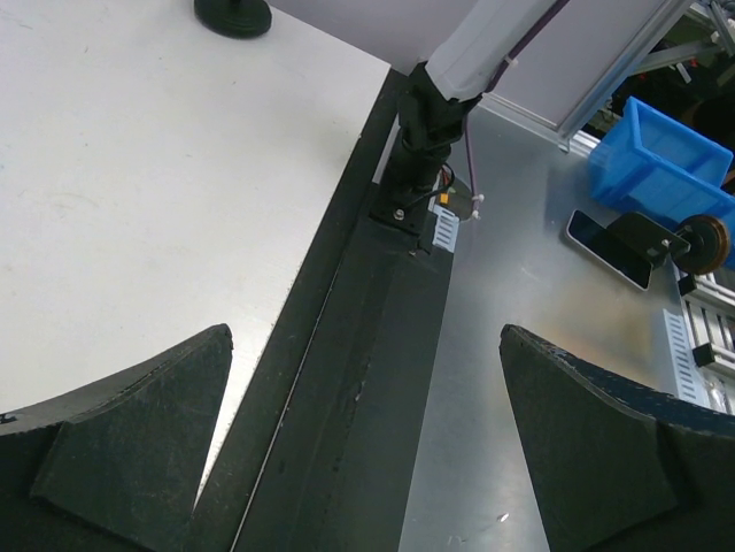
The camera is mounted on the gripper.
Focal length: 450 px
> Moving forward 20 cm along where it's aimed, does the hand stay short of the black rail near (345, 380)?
No.
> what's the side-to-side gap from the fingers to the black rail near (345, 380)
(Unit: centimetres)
Left: 2.2 cm.
